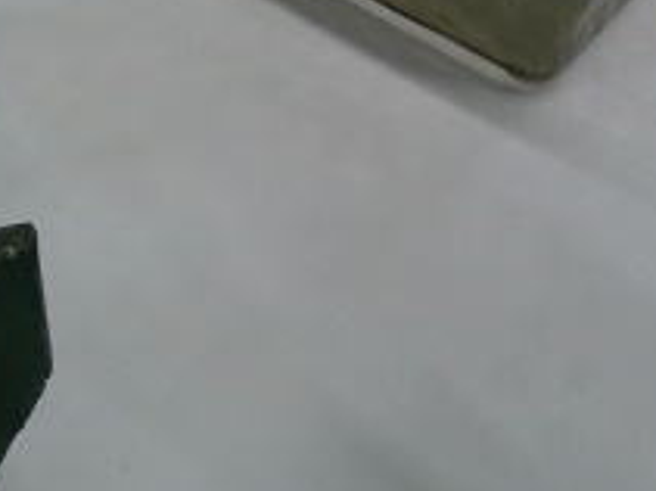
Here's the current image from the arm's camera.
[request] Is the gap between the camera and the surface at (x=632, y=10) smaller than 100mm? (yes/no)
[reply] No
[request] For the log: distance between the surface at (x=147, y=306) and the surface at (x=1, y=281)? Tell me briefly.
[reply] It's about 102mm.
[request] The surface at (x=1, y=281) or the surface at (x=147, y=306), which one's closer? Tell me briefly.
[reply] the surface at (x=1, y=281)
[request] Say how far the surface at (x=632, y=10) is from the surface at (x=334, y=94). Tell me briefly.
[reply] About 119mm apart.
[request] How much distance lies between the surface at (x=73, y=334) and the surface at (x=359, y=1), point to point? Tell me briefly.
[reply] It comes to 152mm.
